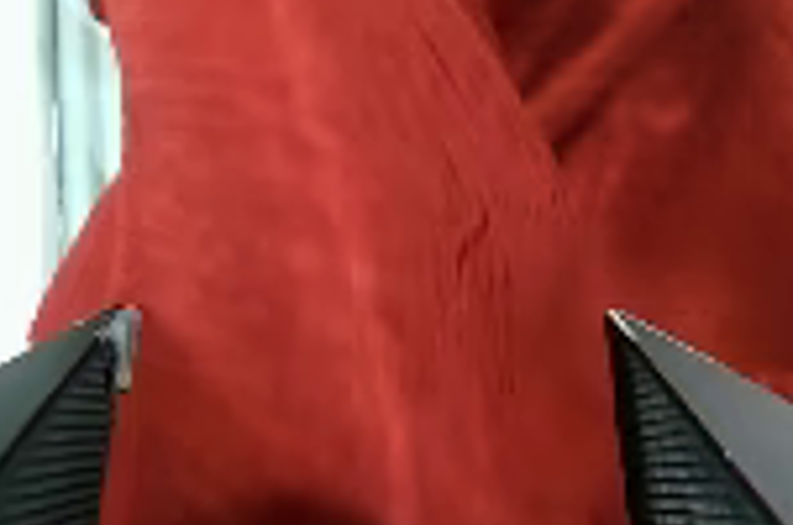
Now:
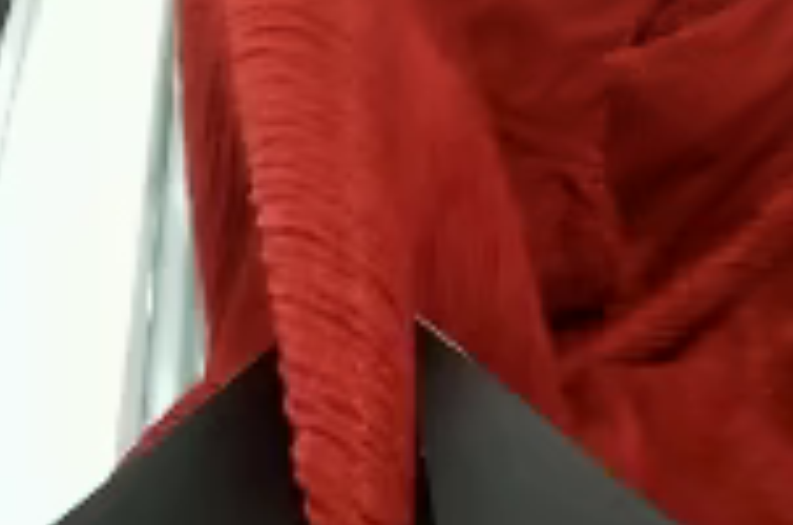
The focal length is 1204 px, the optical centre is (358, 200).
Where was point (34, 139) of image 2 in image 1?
out of view
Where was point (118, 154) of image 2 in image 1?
[8, 27]
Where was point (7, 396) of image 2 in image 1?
out of view
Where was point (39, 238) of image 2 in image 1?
out of view
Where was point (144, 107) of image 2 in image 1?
out of view
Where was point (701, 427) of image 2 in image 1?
[581, 207]
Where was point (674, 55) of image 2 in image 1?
out of view
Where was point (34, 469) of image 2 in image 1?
out of view
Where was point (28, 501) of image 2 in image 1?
out of view
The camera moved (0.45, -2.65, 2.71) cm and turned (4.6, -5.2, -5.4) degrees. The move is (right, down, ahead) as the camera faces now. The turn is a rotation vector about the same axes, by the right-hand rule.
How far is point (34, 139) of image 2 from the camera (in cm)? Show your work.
Match in image 1: out of view, so can't triangulate
Depth ≈ 59.5 cm
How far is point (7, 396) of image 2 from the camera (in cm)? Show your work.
Match in image 1: out of view, so can't triangulate
Depth ≈ 48.2 cm
